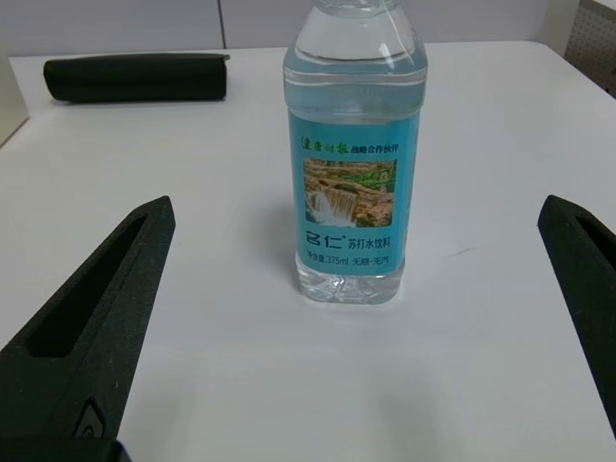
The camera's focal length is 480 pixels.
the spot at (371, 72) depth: 18.4 cm
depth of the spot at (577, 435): 20.0 cm
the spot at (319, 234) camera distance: 23.4 cm
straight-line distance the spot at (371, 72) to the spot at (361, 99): 1.1 cm
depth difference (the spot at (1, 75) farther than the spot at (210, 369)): 19.0 cm
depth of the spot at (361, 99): 19.0 cm
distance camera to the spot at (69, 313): 8.3 cm
